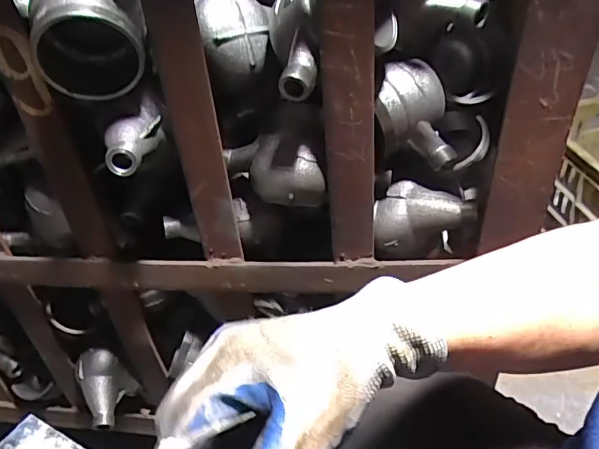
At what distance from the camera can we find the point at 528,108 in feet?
1.20

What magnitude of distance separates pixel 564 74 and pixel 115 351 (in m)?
0.58

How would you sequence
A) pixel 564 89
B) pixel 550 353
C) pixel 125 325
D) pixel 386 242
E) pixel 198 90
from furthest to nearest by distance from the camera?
pixel 125 325 > pixel 386 242 > pixel 198 90 > pixel 564 89 > pixel 550 353

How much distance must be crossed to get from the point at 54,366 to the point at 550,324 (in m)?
0.63

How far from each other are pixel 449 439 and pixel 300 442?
0.24 metres

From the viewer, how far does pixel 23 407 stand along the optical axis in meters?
0.75

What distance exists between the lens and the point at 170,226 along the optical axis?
498 mm

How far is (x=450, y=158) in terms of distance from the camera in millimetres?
456

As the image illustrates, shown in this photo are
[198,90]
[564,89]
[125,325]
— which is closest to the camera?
[564,89]

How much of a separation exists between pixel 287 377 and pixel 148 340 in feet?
1.39

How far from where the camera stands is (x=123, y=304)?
571mm

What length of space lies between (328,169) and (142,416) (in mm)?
507

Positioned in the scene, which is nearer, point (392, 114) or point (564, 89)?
point (564, 89)

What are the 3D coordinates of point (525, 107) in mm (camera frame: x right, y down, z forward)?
(165, -85, 365)

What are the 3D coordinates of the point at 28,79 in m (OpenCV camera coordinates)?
(-0.221, -0.119, 0.408)

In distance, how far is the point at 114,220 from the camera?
515mm

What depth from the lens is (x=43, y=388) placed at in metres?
0.77

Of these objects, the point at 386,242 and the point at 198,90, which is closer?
the point at 198,90

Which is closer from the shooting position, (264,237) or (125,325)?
(264,237)

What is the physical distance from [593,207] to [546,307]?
74.0 cm

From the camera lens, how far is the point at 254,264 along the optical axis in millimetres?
500

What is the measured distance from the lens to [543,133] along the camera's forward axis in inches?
14.83

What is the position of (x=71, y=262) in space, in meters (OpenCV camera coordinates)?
(-0.240, 0.040, 0.526)
